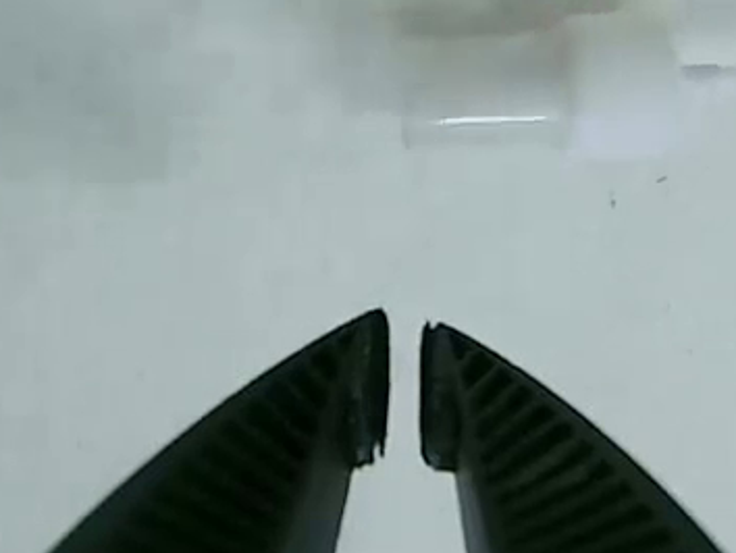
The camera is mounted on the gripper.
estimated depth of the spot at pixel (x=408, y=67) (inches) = 6.0
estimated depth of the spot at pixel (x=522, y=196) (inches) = 6.6
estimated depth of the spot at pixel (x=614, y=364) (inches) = 7.6
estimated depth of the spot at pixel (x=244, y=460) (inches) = 4.2
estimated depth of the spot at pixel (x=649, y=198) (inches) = 6.8
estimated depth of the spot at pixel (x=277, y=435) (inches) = 4.4
